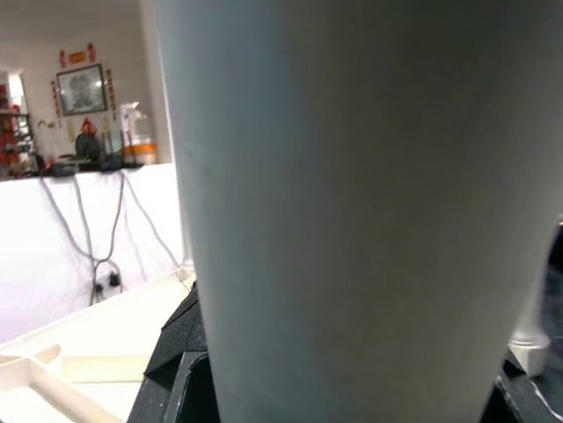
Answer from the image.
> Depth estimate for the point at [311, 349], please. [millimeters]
The camera is 53 mm from the point at [311, 349].
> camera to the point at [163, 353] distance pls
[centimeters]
Roughly 7.0 cm from the viewpoint.
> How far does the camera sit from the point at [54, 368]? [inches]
Approximately 13.5 in.
